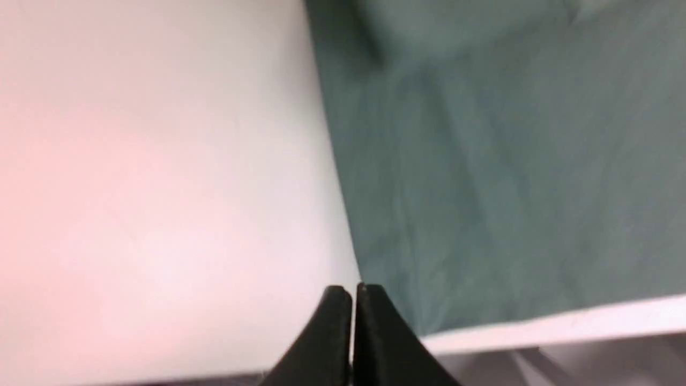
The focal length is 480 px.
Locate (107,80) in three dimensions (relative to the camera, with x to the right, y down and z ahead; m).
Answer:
(-0.081, -0.040, 0.165)

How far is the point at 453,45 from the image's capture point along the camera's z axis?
161mm

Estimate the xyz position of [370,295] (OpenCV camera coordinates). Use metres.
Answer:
(0.006, 0.021, 0.107)

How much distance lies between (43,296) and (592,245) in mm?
219

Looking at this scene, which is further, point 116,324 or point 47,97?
point 116,324

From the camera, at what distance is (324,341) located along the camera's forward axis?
0.286 ft

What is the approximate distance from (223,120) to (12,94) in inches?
2.86

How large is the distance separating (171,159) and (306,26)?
68mm

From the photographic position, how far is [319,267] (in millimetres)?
196

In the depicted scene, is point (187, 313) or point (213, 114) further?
point (187, 313)

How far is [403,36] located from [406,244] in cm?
7.8

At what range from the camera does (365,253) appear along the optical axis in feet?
0.632

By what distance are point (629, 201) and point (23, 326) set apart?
9.79 inches

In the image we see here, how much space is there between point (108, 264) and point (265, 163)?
79 mm

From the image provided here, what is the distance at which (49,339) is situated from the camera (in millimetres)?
213

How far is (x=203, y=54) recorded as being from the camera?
0.162 metres

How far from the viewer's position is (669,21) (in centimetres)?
15.3

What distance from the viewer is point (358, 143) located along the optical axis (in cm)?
17.6

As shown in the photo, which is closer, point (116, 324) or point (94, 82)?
point (94, 82)

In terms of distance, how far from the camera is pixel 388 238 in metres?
0.189

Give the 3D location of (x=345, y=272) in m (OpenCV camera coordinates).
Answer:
(0.000, 0.030, 0.195)
